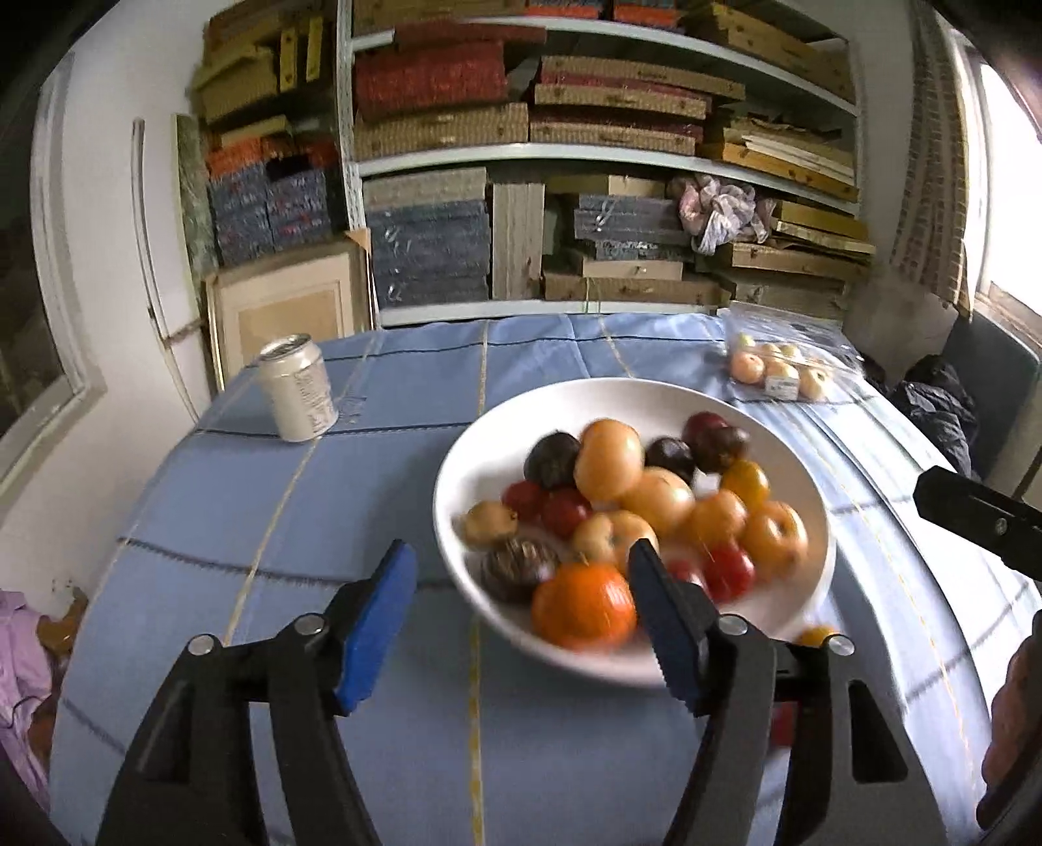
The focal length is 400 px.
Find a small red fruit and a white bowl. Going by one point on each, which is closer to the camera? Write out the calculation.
Small red fruit: at (526, 498), depth ~ 23.2 cm
White bowl: at (482, 462), depth ~ 27.3 cm
Compare the depths: 23.2 < 27.3
Answer: small red fruit
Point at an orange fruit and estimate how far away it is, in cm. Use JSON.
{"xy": [584, 609], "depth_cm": 15.3}
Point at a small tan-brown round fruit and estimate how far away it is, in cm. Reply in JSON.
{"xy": [660, 498], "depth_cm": 21.5}
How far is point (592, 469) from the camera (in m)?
0.211
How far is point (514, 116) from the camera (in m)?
0.869
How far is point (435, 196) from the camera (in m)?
1.038
